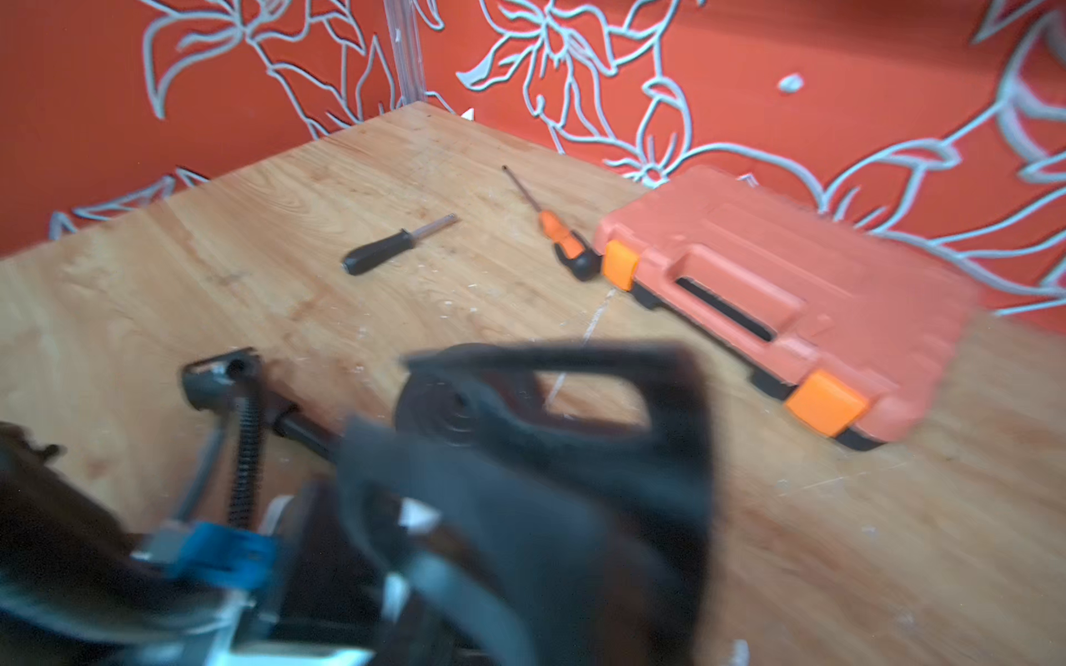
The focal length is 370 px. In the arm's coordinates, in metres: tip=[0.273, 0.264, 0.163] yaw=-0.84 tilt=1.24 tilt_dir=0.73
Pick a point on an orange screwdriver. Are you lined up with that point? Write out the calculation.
Orange screwdriver: pixel (575, 253)
Spot straight below the gripper: (520, 633)
Gap right in the picture ≈ 0.053 m
Gap up in the picture ≈ 0.282 m
Picture right, in the arm's axes = (cos(yaw), sin(yaw)) = (cos(-0.84), sin(-0.84)) = (0.667, -0.745)
Picture up, in the arm's axes = (-sin(yaw), cos(yaw)) = (0.745, 0.667)
Move = gap right × picture right + gap up × picture up = 0.053 × (0.667, -0.745) + 0.282 × (0.745, 0.667) = (0.245, 0.149) m
Target = tip + move = (0.273, 0.264) + (0.245, 0.149) = (0.518, 0.413) m
Distance to move = √(0.245² + 0.149²) = 0.287 m
Lined up (within 0.02 m)? 0.287 ≥ 0.02, so no
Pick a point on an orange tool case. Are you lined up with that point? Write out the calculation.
Orange tool case: pixel (845, 313)
Spot straight below the gripper: (520, 633)
Gap right in the picture ≈ 0.248 m
Gap up in the picture ≈ 0.178 m
Picture right, in the arm's axes = (cos(yaw), sin(yaw)) = (cos(-0.84), sin(-0.84)) = (0.667, -0.745)
Picture up, in the arm's axes = (-sin(yaw), cos(yaw)) = (0.745, 0.667)
Move = gap right × picture right + gap up × picture up = 0.248 × (0.667, -0.745) + 0.178 × (0.745, 0.667) = (0.298, -0.066) m
Target = tip + move = (0.273, 0.264) + (0.298, -0.066) = (0.571, 0.198) m
Distance to move = √(0.298² + (-0.066)²) = 0.305 m
Lined up (within 0.02 m)? 0.305 ≥ 0.02, so no
